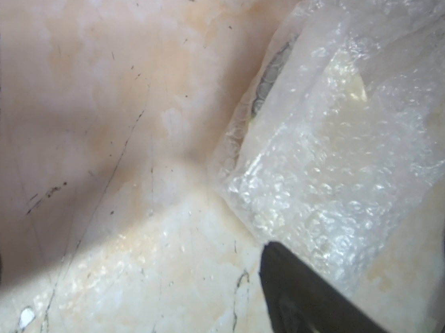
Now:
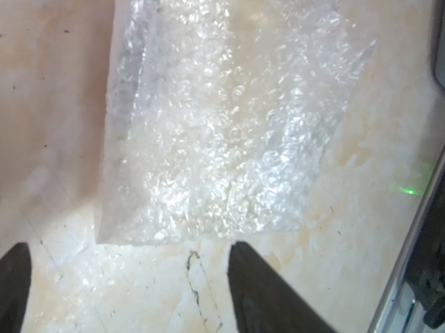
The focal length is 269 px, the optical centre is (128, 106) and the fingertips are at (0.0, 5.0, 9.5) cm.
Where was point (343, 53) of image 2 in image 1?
[425, 156]
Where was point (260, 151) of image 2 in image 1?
[346, 198]
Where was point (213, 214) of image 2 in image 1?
[296, 232]
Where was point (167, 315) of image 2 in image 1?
[208, 321]
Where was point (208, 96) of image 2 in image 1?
[318, 131]
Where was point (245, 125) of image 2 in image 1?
[339, 170]
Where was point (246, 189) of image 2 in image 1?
[326, 226]
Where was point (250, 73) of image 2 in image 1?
[352, 131]
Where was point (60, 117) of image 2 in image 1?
[203, 82]
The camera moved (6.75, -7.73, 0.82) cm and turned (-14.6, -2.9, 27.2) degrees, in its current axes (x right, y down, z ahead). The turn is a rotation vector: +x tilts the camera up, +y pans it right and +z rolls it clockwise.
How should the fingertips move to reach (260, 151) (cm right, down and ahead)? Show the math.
Same point in image 1: (346, 198)
Lens distortion: small
With the camera's turn undone = (346, 198) rotated by (14.6, 2.9, -27.2) degrees = (371, 16)
Parallax in y = 16 − 151 = -135 px
Pixels from centre = 16 − 106 = -90 px
Depth = (focal length × move down − pixels from centre × move ahead) ÷ parallax = (269 × (-7.73) − (-90) × 0.82) ÷ (-135) = (-2079.37 − (-73.8)) ÷ (-135) = -2005.57 ÷ (-135) = 14.9 cm
Right of the camera = (x − centre x) × depth ÷ focal length = (260 − 128) × 14.9 ÷ 269 = 7.3 cm
Down from the camera = (y − centre y) × depth ÷ focal length = (151 − 106) × 14.9 ÷ 269 = 2.5 cm
Offset = (right, down, depth) − fingertips = (7.3, 2.5, 14.9) − (0.0, 5.0, 9.5) = (7.3, -2.5, 5.4) cm
Is that point where the fingertips would close? no
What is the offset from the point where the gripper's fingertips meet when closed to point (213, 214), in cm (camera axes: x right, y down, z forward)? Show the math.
Same point in image 1: (296, 232)
Lens distortion: small
With the camera's turn undone = (296, 232) rotated by (14.6, 2.9, -27.2) degrees = (330, 71)
Parallax in y = 71 − 214 = -143 px
Pixels from centre = 71 − 106 = -35 px
Depth = (focal length × move down − pixels from centre × move ahead) ÷ parallax = (269 × (-7.73) − (-35) × 0.82) ÷ (-143) = (-2079.37 − (-28.7)) ÷ (-143) = -2050.67 ÷ (-143) = 14.3 cm
Right of the camera ≈ 4.5 cm
Down from the camera ≈ 5.4 cm
Offset = (right, down, depth) − fingertips = (4.5, 5.4, 14.3) − (0.0, 5.0, 9.5) = (4.5, 0.4, 4.8) cm
Is that point where the fingertips would close? no
